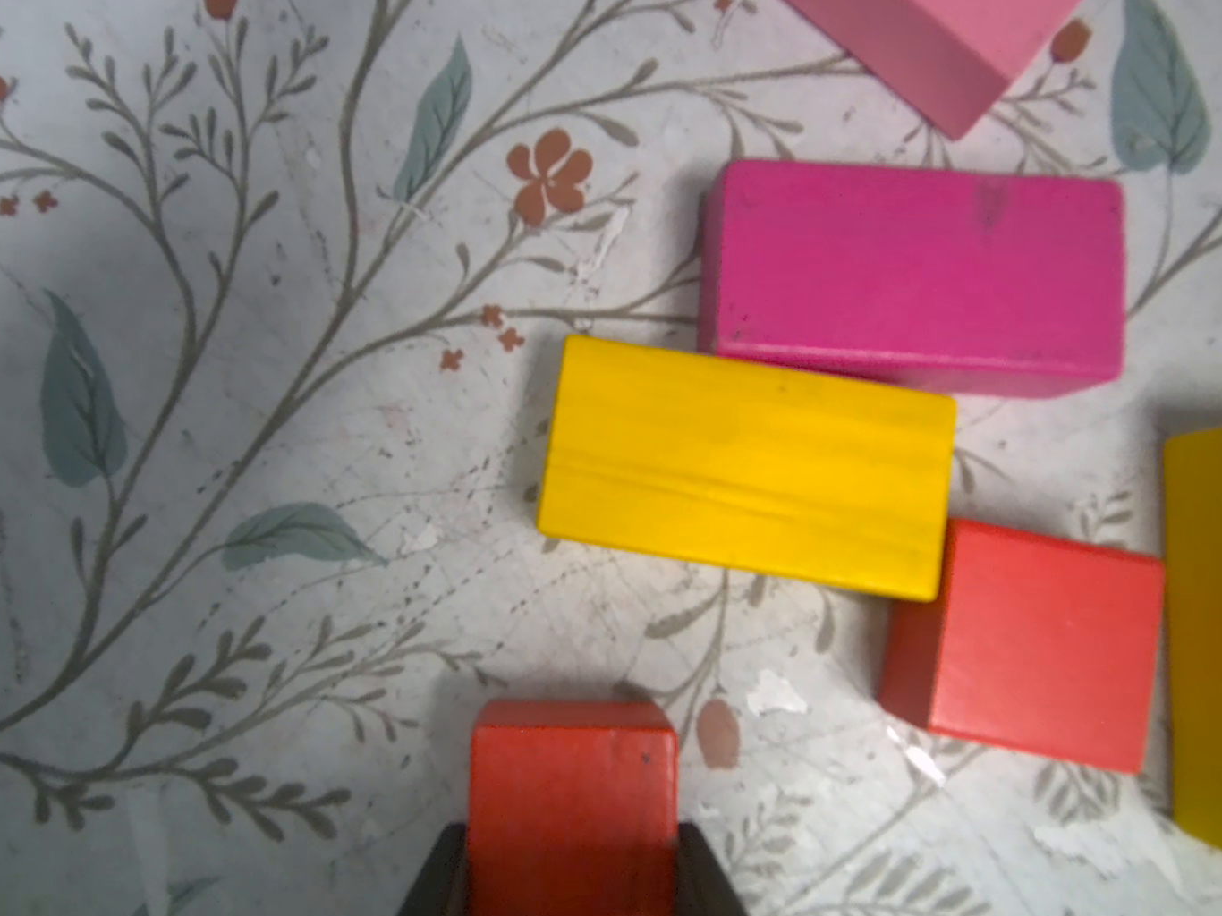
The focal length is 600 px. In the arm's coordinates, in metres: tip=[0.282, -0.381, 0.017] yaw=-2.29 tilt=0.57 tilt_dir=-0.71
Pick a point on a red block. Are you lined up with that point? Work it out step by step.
Red block: at (569, 769)
Where the gripper would land: (564, 853)
Offset right in the image ≈ 0.002 m
Offset up in the image ≈ 0.016 m
Image right, in the arm's axes = (cos(yaw), sin(yaw)) = (cos(-2.29), sin(-2.29)) = (-0.659, -0.752)
Image up, in the arm's axes = (-sin(yaw), cos(yaw)) = (0.752, -0.659)
Move = offset right × image right + offset up × image up = 0.002 × (-0.659, -0.752) + 0.016 × (0.752, -0.659) = (0.011, -0.012) m
New position = tip + move = (0.282, -0.381) + (0.011, -0.012) = (0.293, -0.393) m
Distance to move = √(0.011² + (-0.012)²) = 0.016 m
Lined up (within 0.02 m)? 0.016 < 0.02, so yes
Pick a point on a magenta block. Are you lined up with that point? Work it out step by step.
Magenta block: at (914, 275)
Where the gripper would land: (564, 853)
Offset right in the image ≈ 0.053 m
Offset up in the image ≈ 0.082 m
Image right, in the arm's axes = (cos(yaw), sin(yaw)) = (cos(-2.29), sin(-2.29)) = (-0.659, -0.752)
Image up, in the arm's axes = (-sin(yaw), cos(yaw)) = (0.752, -0.659)
Move = offset right × image right + offset up × image up = 0.053 × (-0.659, -0.752) + 0.082 × (0.752, -0.659) = (0.027, -0.094) m
New position = tip + move = (0.282, -0.381) + (0.027, -0.094) = (0.309, -0.475) m
Distance to move = √(0.027² + (-0.094)²) = 0.098 m
Lined up (within 0.02 m)? 0.098 ≥ 0.02, so no
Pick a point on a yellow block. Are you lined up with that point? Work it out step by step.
Yellow block: at (746, 464)
Where the gripper would land: (564, 853)
Offset right in the image ≈ 0.027 m
Offset up in the image ≈ 0.056 m
Image right, in the arm's axes = (cos(yaw), sin(yaw)) = (cos(-2.29), sin(-2.29)) = (-0.659, -0.752)
Image up, in the arm's axes = (-sin(yaw), cos(yaw)) = (0.752, -0.659)
Move = offset right × image right + offset up × image up = 0.027 × (-0.659, -0.752) + 0.056 × (0.752, -0.659) = (0.024, -0.057) m
New position = tip + move = (0.282, -0.381) + (0.024, -0.057) = (0.306, -0.438) m
Distance to move = √(0.024² + (-0.057)²) = 0.062 m
Lined up (within 0.02 m)? 0.062 ≥ 0.02, so no
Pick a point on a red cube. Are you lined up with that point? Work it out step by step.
Red cube: at (1026, 646)
Where the gripper would land: (564, 853)
Offset right in the image ≈ 0.066 m
Offset up in the image ≈ 0.031 m
Image right, in the arm's axes = (cos(yaw), sin(yaw)) = (cos(-2.29), sin(-2.29)) = (-0.659, -0.752)
Image up, in the arm's axes = (-sin(yaw), cos(yaw)) = (0.752, -0.659)
Move = offset right × image right + offset up × image up = 0.066 × (-0.659, -0.752) + 0.031 × (0.752, -0.659) = (-0.020, -0.070) m
New position = tip + move = (0.282, -0.381) + (-0.020, -0.070) = (0.262, -0.451) m
Distance to move = √((-0.020)² + (-0.070)²) = 0.073 m
Lined up (within 0.02 m)? 0.073 ≥ 0.02, so no
